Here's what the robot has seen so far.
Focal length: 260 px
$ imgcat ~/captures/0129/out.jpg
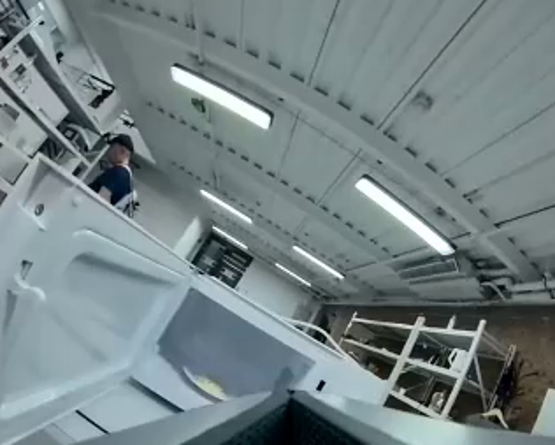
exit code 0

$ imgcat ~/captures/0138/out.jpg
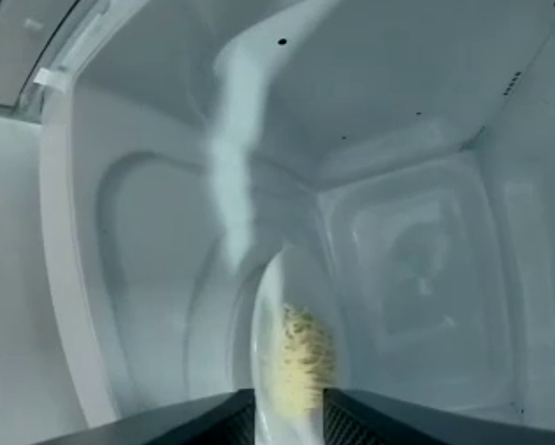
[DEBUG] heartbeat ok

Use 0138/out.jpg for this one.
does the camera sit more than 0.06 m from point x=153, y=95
Yes.
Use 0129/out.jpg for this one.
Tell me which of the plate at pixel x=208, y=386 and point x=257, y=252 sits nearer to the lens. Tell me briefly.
The plate at pixel x=208, y=386 is the nearer one.
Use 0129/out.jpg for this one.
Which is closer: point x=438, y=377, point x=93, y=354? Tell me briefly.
Point x=93, y=354 is closer to the camera.
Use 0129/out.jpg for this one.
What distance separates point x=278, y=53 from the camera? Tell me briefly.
Roughly 2.09 m.
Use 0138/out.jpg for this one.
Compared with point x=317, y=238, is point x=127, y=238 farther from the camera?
No.
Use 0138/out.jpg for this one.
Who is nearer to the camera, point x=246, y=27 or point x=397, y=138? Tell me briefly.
Point x=246, y=27 is nearer the lens.
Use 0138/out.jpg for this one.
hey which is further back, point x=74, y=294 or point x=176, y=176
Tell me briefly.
Point x=176, y=176.
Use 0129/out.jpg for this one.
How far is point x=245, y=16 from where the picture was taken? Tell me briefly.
I'd say 1.92 m.
